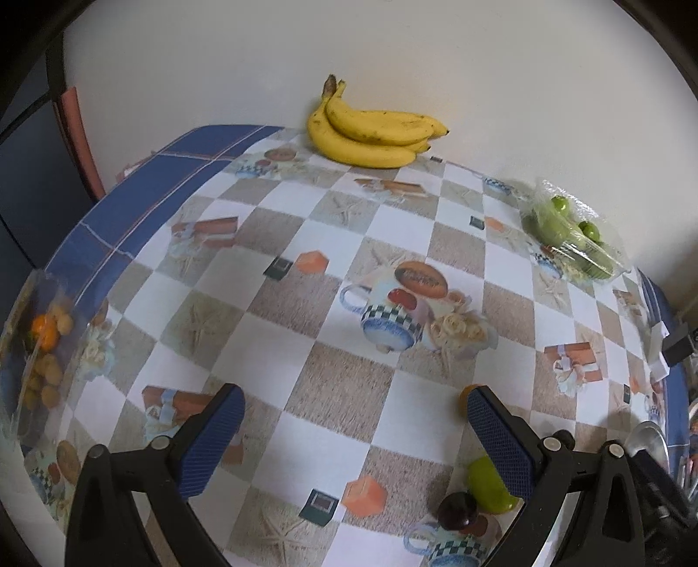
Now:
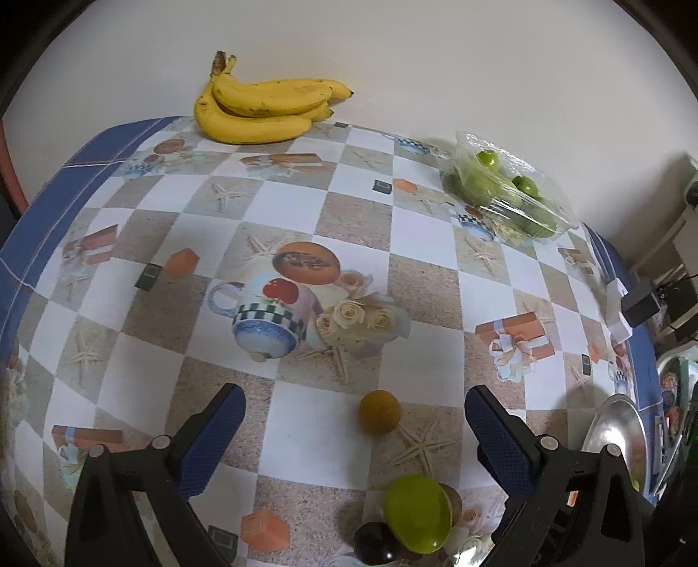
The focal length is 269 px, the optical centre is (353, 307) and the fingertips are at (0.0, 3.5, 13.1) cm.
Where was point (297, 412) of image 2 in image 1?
[410, 397]
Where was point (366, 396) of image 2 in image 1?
[463, 390]
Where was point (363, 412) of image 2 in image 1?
[459, 402]
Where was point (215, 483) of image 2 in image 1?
[329, 450]
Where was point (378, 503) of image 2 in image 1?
[460, 478]
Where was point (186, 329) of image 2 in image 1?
[317, 317]
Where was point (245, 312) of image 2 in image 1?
[373, 312]
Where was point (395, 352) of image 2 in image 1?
[485, 358]
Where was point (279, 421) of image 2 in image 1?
[396, 402]
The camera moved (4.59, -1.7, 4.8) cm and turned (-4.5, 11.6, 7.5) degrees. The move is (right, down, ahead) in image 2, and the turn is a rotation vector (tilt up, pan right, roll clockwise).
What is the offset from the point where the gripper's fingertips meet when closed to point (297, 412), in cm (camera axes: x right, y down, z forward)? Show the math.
Same point in image 1: (410, 397)
Lens distortion: too large to triangulate
Estimated depth ≈ 15.6 cm
Right of the camera ≈ -3.5 cm
Down from the camera ≈ 6.6 cm
Offset = (right, down, depth) - fingertips = (-3.5, 6.6, 15.6) - (0.0, 3.5, 13.1) = (-3.5, 3.1, 2.5) cm
Between the fingers? no
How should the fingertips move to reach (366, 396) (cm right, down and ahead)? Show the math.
Same point in image 1: (463, 390)
Lens distortion: too large to triangulate
Estimated depth ≈ 15.4 cm
Right of the camera ≈ 0.8 cm
Down from the camera ≈ 5.3 cm
Offset = (right, down, depth) - fingertips = (0.8, 5.3, 15.4) - (0.0, 3.5, 13.1) = (0.8, 1.8, 2.3) cm
Between the fingers? no
